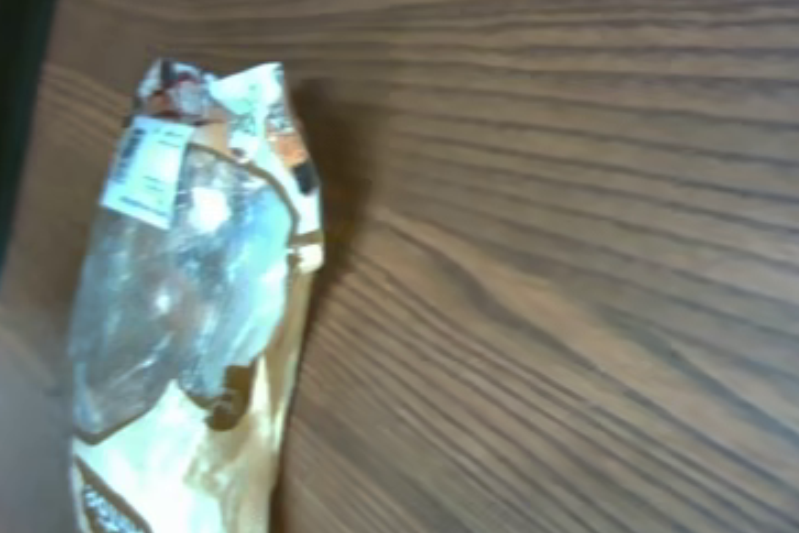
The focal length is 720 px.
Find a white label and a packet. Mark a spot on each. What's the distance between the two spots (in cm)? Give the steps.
White label: pixel (141, 183), depth ≈ 27.6 cm
Packet: pixel (201, 265), depth ≈ 27.0 cm
Difference in the image plane ≈ 4.1 cm
Depth difference = 27.6 - 27.0 = 0.6 cm
Total distance = sqrt(difference in the image plane^2 + depth difference^2) = sqrt(4.1^2 + 0.6^2) = 4.1 cm
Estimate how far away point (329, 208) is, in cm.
25.1
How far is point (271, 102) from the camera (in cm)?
23.9
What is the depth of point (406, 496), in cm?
22.1
